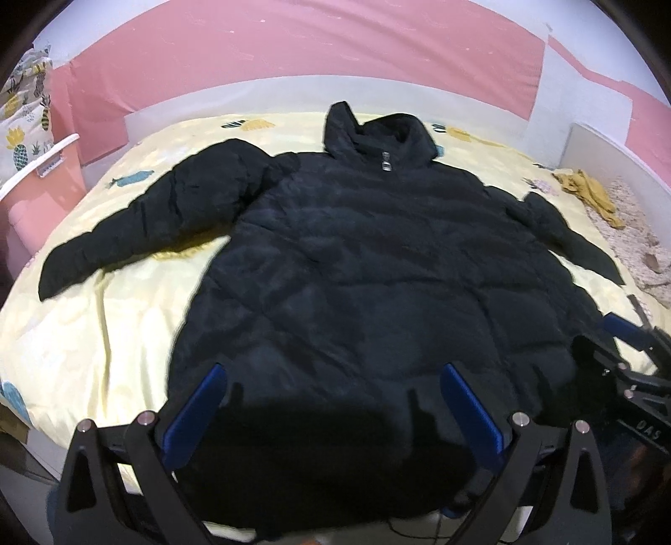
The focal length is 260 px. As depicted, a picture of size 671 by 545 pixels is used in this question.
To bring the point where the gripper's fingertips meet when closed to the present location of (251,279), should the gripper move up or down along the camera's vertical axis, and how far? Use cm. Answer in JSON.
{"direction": "up", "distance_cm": 4.2}

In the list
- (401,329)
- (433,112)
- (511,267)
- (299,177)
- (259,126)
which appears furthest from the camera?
(433,112)

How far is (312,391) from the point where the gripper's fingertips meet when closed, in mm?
31

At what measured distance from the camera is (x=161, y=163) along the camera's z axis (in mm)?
512

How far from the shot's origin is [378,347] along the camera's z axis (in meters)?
0.175

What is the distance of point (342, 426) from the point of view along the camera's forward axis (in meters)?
0.133

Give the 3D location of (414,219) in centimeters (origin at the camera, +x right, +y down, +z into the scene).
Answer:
(10.6, -8.8, 31.2)

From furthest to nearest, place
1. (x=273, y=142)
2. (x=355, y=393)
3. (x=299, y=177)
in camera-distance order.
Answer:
1. (x=273, y=142)
2. (x=299, y=177)
3. (x=355, y=393)

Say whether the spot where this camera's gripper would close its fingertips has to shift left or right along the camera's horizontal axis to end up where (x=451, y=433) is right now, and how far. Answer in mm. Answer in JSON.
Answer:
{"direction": "right", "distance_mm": 74}

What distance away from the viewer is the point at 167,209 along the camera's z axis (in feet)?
0.880

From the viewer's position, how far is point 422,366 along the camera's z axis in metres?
0.165

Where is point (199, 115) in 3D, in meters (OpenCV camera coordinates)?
(-0.482, -0.630, 0.703)

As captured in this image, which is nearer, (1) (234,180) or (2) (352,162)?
(1) (234,180)

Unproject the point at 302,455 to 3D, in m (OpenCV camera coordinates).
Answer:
(-0.016, 0.091, 0.119)

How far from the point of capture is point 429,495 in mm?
107

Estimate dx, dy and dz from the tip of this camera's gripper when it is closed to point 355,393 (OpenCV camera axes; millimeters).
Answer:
(15, 30, 19)

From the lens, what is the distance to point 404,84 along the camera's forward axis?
674mm

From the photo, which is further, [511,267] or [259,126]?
[259,126]

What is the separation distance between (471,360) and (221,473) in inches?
7.17

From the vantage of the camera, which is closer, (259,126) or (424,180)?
(424,180)

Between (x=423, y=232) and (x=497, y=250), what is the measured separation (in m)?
0.101

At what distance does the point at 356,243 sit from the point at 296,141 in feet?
1.585

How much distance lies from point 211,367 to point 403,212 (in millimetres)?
298

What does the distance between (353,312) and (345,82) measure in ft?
2.831

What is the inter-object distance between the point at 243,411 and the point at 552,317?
30.7 cm

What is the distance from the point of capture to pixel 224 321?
0.174 meters

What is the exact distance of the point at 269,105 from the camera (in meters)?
0.721
